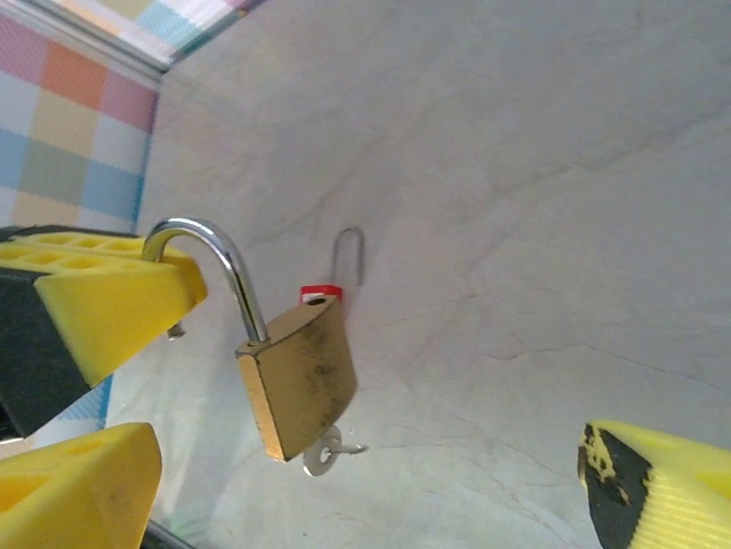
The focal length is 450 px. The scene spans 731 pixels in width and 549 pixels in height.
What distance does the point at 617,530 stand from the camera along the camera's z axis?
0.081 meters

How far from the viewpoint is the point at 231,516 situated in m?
0.472

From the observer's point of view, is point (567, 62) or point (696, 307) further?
point (567, 62)

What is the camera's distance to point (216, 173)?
620 millimetres

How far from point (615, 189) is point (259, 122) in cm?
43.2

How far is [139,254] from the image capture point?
0.489 feet

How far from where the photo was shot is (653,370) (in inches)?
10.13

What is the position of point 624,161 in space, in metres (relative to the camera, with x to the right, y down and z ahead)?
(0.171, -0.074, 0.288)

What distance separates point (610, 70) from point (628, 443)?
30.8 cm

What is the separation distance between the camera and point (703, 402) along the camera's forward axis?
0.789ft

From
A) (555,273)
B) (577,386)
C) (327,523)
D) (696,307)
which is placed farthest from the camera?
(327,523)

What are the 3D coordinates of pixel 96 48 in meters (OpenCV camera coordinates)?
(-0.456, -0.393, 0.769)

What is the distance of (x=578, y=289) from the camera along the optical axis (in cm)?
29.2

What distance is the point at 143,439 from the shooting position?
8.9cm

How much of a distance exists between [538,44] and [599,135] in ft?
0.315

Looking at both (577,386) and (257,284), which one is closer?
(577,386)

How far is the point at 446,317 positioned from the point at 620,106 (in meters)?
0.187

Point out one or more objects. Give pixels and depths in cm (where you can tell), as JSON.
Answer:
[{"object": "small rectangular brass padlock", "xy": [299, 383], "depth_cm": 14.8}, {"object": "small silver key", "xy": [326, 455]}]
